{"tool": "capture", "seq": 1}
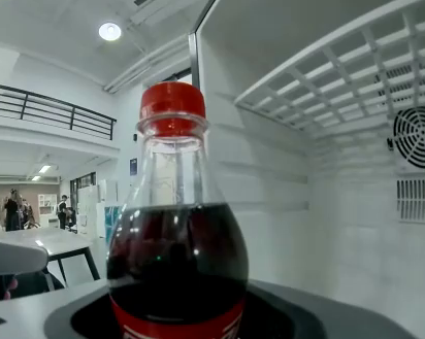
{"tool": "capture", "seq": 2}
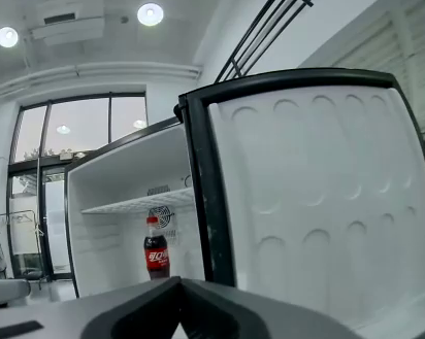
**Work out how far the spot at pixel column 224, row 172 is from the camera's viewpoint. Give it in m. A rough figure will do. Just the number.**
0.2

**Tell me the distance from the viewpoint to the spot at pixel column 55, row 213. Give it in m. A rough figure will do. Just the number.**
2.1

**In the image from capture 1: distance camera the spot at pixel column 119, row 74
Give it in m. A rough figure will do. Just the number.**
3.8

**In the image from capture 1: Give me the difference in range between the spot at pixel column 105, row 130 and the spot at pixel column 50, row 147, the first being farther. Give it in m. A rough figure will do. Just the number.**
1.7

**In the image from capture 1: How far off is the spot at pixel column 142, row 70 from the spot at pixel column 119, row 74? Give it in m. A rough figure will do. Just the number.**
0.7

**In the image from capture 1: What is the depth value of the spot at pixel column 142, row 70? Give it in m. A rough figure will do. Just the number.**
4.0

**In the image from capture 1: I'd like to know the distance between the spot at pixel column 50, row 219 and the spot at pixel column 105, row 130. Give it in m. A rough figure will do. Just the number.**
3.5

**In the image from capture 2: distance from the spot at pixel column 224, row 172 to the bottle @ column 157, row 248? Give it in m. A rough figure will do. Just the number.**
0.3

